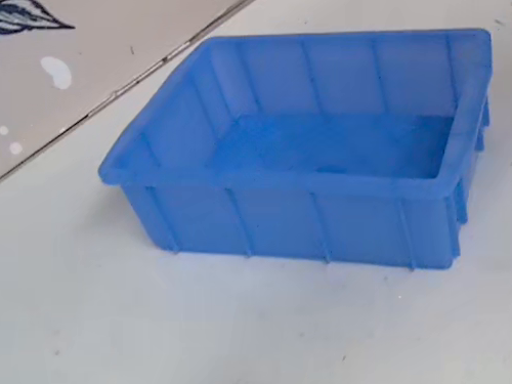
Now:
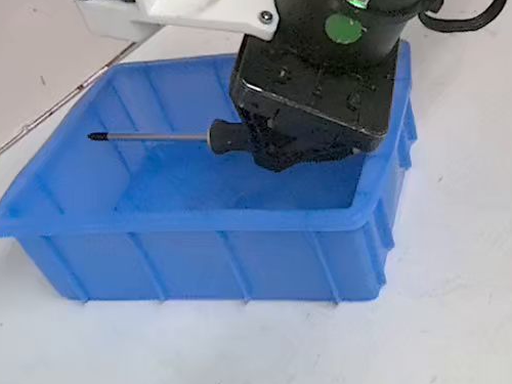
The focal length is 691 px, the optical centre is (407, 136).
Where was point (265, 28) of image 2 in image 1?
moved
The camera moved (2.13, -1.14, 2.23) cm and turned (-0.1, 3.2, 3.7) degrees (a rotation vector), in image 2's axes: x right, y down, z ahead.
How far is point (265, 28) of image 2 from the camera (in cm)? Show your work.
Match in image 1: it moved, so can't triangulate
Depth ~ 28.7 cm
